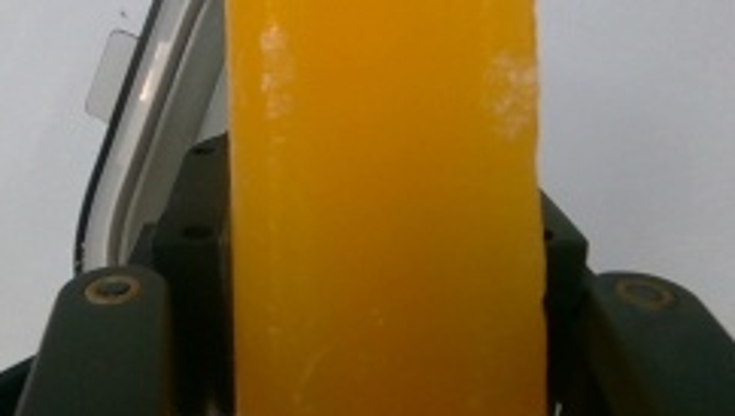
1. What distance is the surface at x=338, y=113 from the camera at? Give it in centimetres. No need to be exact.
7 cm
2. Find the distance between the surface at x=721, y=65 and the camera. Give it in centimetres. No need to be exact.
21 cm
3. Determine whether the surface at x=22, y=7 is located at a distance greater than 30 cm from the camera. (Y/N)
N
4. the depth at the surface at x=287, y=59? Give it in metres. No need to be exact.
0.07 m
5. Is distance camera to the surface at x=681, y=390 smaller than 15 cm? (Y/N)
Y
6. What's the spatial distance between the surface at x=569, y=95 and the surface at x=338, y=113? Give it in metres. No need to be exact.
0.15 m
